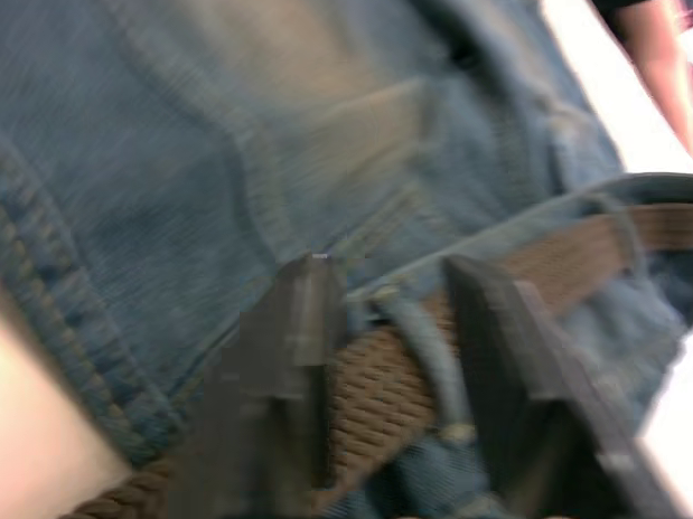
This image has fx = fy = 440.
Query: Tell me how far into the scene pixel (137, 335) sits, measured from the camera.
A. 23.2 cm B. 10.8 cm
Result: B
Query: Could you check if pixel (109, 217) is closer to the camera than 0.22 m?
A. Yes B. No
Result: A
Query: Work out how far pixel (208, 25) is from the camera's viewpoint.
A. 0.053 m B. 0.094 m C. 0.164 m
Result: C
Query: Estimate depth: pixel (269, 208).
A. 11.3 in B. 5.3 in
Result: B
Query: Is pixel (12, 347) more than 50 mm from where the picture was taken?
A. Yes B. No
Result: A
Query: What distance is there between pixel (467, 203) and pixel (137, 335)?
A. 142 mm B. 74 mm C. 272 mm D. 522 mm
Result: A
